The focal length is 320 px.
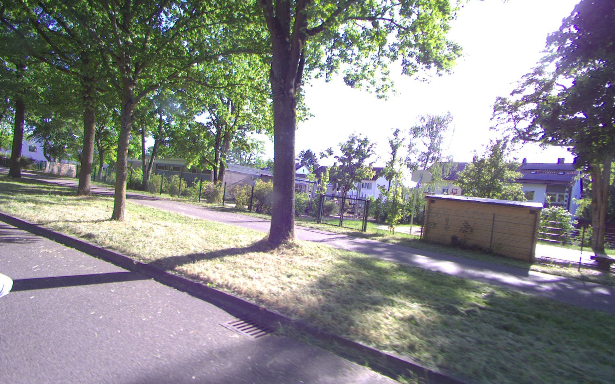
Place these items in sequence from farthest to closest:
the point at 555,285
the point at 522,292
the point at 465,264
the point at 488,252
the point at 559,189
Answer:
the point at 559,189 → the point at 488,252 → the point at 465,264 → the point at 555,285 → the point at 522,292

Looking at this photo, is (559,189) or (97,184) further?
(559,189)

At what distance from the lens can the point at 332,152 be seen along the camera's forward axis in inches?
1630

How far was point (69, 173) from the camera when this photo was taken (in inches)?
1418

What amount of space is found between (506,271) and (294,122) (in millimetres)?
6948

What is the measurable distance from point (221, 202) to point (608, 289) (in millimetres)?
20466

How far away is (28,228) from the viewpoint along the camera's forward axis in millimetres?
7615

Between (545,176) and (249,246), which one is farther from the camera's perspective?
(545,176)

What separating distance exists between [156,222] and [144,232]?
2370 millimetres

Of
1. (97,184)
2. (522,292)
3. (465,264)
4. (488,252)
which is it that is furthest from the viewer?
(97,184)

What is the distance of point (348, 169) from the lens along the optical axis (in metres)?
44.7

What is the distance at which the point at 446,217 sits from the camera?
13.1 meters

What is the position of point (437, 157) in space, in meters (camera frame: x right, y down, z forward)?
(14.18, -4.56, 34.92)

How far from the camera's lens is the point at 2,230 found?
22.8 feet

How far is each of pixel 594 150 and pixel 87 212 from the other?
1674 cm

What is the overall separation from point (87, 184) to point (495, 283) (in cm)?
1624

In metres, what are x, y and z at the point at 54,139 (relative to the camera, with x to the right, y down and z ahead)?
(-30.56, -7.10, 38.04)

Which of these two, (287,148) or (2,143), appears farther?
(2,143)

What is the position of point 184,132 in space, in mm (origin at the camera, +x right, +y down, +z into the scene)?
(-11628, -6140, 29679)

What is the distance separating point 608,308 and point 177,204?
1813cm

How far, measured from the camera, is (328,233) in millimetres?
12861

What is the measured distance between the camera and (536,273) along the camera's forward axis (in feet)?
29.4

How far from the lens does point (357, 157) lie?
4404cm
